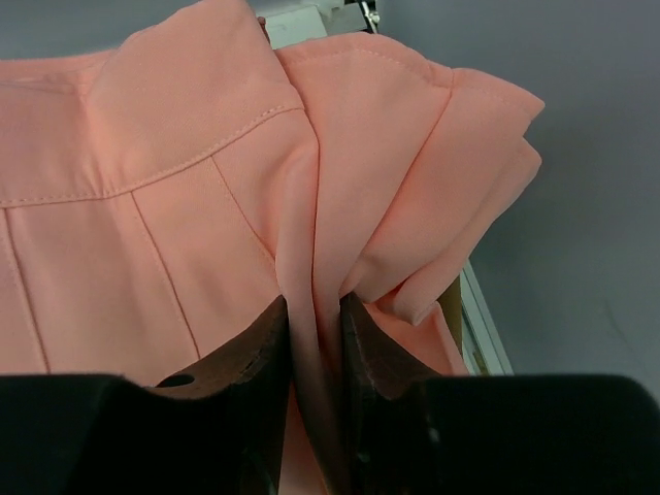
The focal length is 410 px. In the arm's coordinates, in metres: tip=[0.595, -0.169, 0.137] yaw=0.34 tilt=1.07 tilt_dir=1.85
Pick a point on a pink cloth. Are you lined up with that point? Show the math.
Pink cloth: pixel (196, 172)
Going straight down, the gripper lands at: (317, 303)
Gap right in the image ≈ -0.049 m
Gap up in the image ≈ 0.053 m
Image right, in the arm's axes = (cos(yaw), sin(yaw)) = (cos(0.34), sin(0.34)) = (0.943, 0.333)
Image up, in the arm's axes = (-sin(yaw), cos(yaw)) = (-0.333, 0.943)
Move = gap right × image right + gap up × image up = -0.049 × (0.943, 0.333) + 0.053 × (-0.333, 0.943) = (-0.064, 0.034) m
Goal = tip + move = (0.595, -0.169) + (-0.064, 0.034) = (0.531, -0.135) m
Length of the move = √((-0.064)² + 0.034²) = 0.072 m
Lined up (within 0.02 m)? 0.072 ≥ 0.02, so no
